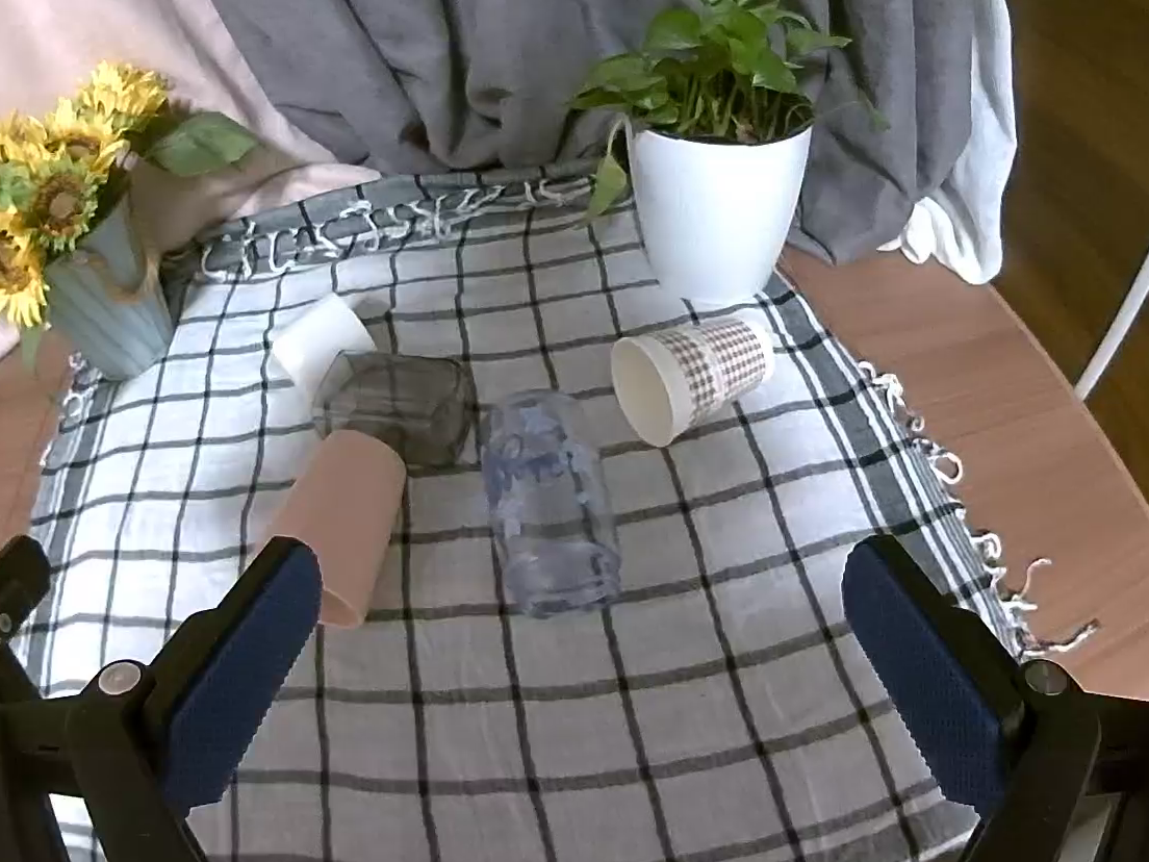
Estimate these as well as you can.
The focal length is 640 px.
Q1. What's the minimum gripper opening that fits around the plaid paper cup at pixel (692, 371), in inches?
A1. approx. 2.4 in

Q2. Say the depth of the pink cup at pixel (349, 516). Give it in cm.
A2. approx. 33.6 cm

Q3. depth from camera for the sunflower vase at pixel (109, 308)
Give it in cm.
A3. approx. 45.2 cm

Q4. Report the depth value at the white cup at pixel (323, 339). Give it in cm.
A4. approx. 44.0 cm

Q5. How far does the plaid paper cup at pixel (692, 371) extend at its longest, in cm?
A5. approx. 10.9 cm

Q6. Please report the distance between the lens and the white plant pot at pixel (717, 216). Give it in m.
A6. approx. 0.444 m

